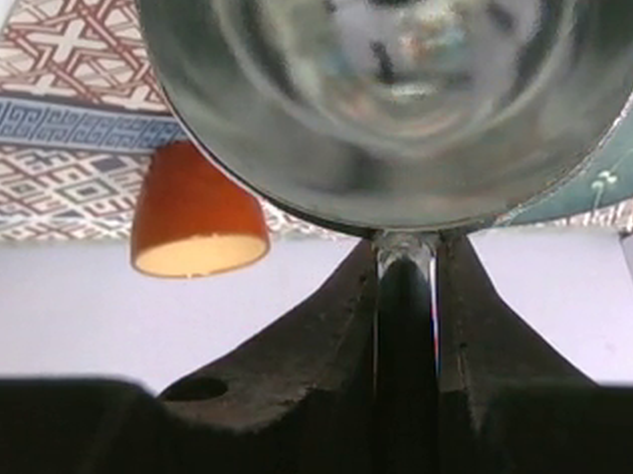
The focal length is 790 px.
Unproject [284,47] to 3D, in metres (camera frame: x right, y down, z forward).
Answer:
(-0.004, -0.026, 0.107)

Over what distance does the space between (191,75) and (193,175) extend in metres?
0.28

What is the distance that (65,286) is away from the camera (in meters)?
0.56

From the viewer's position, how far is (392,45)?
10.5cm

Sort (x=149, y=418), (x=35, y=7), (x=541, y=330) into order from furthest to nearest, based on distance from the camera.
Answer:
(x=541, y=330)
(x=35, y=7)
(x=149, y=418)

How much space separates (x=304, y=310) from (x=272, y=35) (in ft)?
0.12

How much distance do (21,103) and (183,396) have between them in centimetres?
29.5

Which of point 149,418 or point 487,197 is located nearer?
point 149,418

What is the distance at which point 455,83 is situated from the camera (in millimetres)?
106

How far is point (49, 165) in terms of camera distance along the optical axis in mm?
397

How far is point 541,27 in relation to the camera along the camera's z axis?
0.10 metres

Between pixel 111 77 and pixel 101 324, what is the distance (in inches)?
10.46

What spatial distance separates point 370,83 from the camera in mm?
107

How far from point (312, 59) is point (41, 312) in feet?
1.56

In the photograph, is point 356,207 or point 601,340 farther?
point 601,340

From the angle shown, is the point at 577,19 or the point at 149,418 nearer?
the point at 149,418

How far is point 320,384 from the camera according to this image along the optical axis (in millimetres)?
78

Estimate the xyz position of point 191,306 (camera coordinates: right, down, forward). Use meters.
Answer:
(-0.085, 0.047, 0.587)

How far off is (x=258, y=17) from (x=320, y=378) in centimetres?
5.1

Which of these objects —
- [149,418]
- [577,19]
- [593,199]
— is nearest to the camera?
[149,418]

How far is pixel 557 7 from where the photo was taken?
101mm

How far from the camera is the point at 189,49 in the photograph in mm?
107

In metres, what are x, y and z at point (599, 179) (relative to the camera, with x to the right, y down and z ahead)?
(0.194, -0.038, 0.521)
